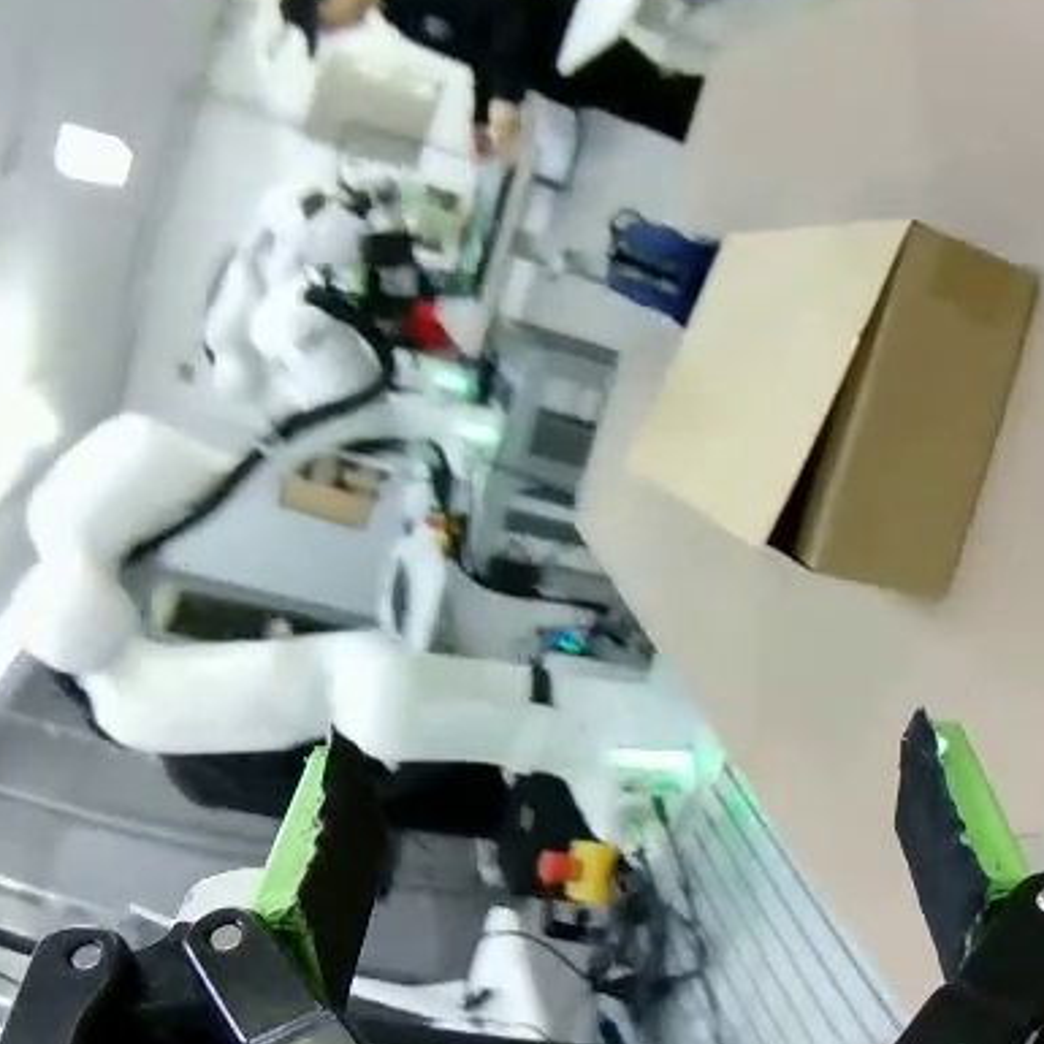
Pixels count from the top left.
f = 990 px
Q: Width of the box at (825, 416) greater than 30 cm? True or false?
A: False
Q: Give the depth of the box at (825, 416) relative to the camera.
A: 48 cm
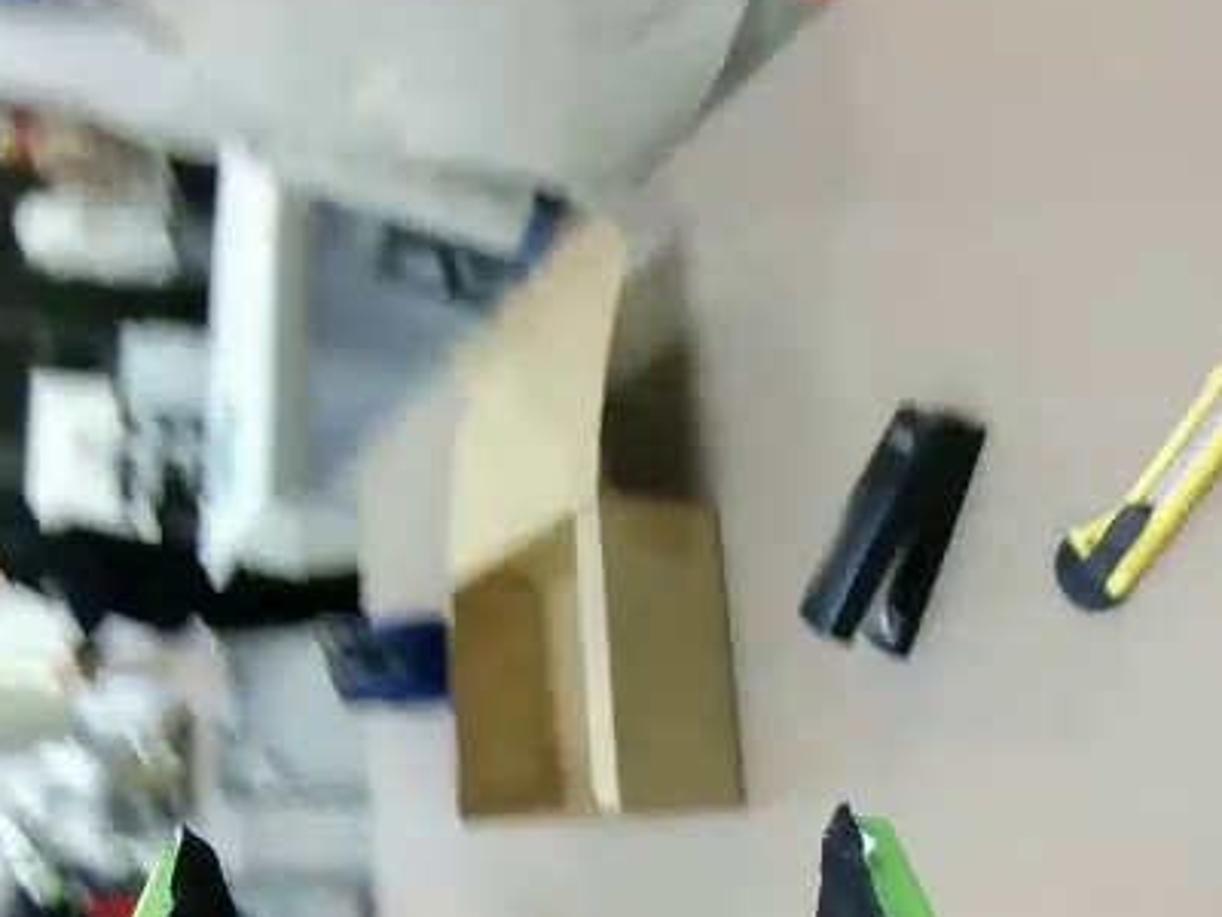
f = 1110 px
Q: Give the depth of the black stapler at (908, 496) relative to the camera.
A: 48 cm
